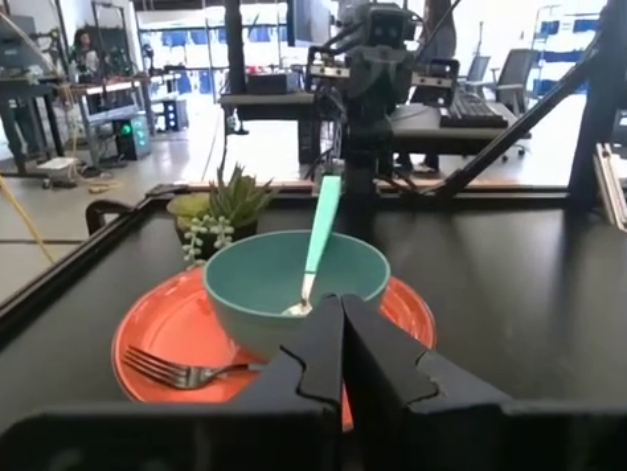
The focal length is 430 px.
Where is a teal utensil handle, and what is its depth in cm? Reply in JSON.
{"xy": [331, 184], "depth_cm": 42.1}
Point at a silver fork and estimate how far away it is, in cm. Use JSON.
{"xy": [187, 377], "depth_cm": 32.4}
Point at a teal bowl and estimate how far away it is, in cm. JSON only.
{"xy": [254, 270], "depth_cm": 40.3}
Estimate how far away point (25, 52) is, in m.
3.582
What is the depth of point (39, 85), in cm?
367.5
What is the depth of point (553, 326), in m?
0.399
